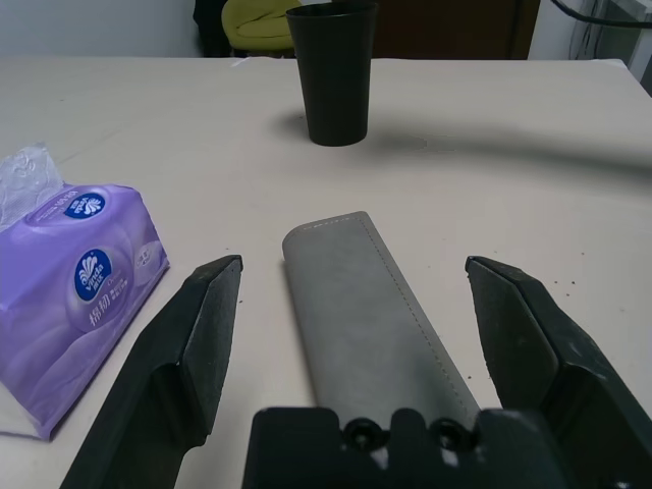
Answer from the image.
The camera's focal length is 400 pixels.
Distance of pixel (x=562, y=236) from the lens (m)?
0.259
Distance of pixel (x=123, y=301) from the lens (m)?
0.216
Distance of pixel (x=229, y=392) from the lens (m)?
0.188
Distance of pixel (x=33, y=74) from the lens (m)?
0.791
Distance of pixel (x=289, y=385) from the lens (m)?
0.188
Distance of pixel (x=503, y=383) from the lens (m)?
0.098
